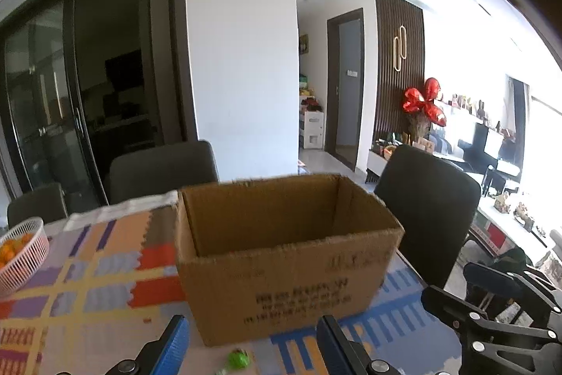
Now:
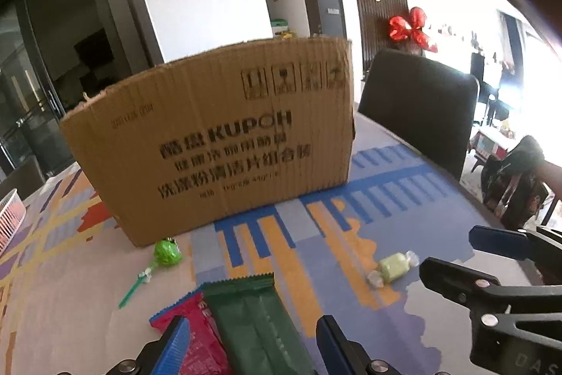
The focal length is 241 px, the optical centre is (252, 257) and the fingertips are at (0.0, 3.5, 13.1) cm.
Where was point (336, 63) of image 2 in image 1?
[388, 248]
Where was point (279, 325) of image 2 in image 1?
out of view
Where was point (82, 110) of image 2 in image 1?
[207, 262]
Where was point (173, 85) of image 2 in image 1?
[283, 262]
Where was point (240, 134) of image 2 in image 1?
[313, 292]
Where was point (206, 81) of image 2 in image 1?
[306, 261]
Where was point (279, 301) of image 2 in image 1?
out of view
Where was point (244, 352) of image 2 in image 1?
out of view
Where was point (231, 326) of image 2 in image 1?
out of view
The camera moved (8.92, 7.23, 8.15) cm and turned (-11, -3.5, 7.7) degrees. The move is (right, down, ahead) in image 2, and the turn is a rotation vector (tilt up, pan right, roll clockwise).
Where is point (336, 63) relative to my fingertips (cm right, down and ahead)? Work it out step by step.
Match in image 1: (388, 248)
Lens distortion: too large to triangulate
Depth by eye ≈ 12.9 cm
Right of the camera ≈ 6.2 cm
Down from the camera ≈ -14.5 cm
Offset = (right, down, depth) − fingertips = (6.2, -14.5, 12.9) − (0.0, 3.5, 13.1) = (6.2, -18.0, -0.2) cm
Between the fingers? no
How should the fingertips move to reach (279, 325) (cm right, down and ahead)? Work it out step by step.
Match in image 1: out of view, so can't triangulate
Depth by eye ≈ 14.6 cm
Right of the camera ≈ 1.7 cm
Down from the camera ≈ 4.3 cm
Offset = (right, down, depth) − fingertips = (1.7, 4.3, 14.6) − (0.0, 3.5, 13.1) = (1.7, 0.8, 1.5) cm
Between the fingers? maybe
